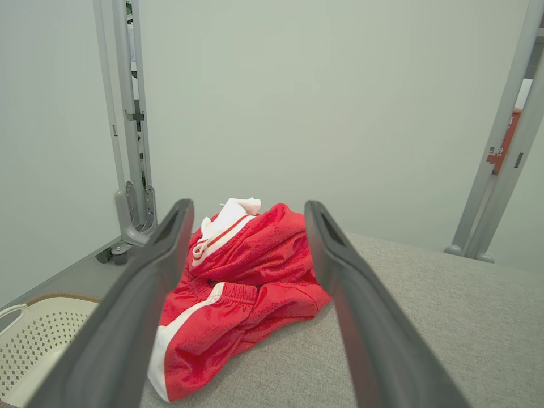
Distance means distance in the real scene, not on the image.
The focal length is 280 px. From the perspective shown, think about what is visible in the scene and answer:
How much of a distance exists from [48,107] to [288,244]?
690mm

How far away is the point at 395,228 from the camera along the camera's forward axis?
813 mm

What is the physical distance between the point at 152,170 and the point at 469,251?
0.997m

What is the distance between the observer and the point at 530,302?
387mm

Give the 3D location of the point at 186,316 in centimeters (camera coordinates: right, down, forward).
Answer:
(-7.6, 10.0, 24.1)

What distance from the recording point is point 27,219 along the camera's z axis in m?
0.606

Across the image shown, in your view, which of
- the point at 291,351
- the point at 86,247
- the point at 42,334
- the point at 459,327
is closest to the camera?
the point at 291,351

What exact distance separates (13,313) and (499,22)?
128.2 centimetres

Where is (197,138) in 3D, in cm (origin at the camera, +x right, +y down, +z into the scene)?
(-24.1, -21.3, 87.2)

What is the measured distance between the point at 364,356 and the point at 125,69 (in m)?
0.976

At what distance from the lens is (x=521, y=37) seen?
0.590 meters

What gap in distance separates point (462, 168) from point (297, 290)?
62.4 cm

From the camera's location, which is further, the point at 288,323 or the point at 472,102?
the point at 472,102

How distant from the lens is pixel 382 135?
73.1 cm

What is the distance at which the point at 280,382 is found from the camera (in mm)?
257

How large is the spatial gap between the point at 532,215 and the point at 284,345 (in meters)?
0.736

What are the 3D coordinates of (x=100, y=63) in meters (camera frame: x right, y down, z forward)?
(-0.485, -0.401, 0.714)

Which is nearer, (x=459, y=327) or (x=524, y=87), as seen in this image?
(x=459, y=327)

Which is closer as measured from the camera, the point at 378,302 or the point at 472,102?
the point at 378,302

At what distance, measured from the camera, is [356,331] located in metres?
0.071

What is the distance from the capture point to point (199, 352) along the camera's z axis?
22.8 cm

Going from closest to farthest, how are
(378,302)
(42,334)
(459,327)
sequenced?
(378,302), (459,327), (42,334)

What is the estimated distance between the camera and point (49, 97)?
59.7 centimetres
